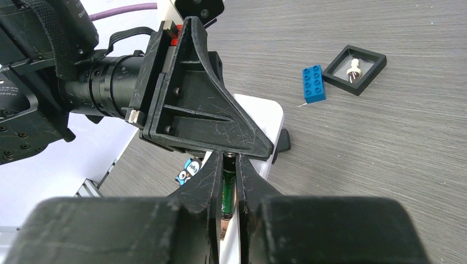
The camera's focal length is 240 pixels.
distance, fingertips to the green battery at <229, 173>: 0.9 centimeters
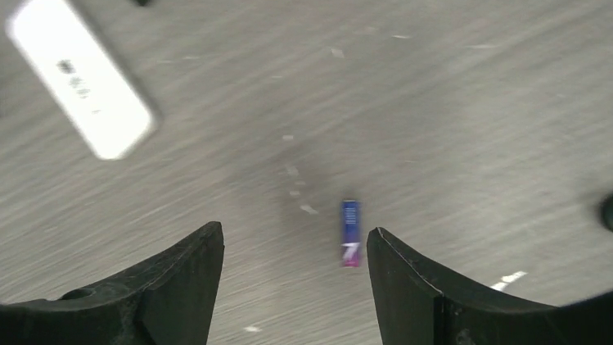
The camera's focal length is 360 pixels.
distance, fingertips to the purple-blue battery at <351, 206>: 8.4 centimeters
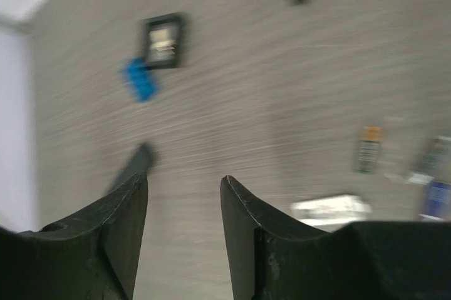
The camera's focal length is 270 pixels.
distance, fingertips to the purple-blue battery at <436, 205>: 20.0 centimeters
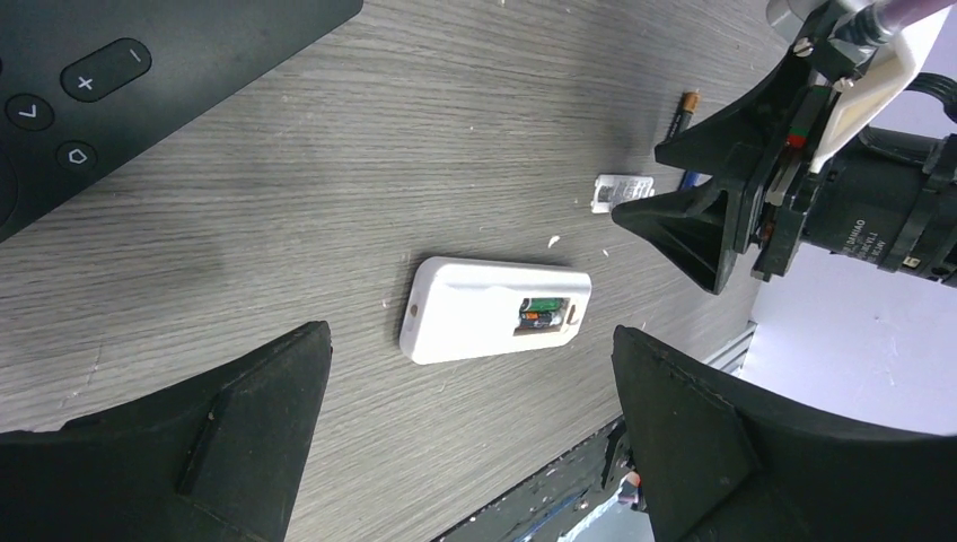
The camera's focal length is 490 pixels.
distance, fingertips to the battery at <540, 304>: 12.2 centimeters
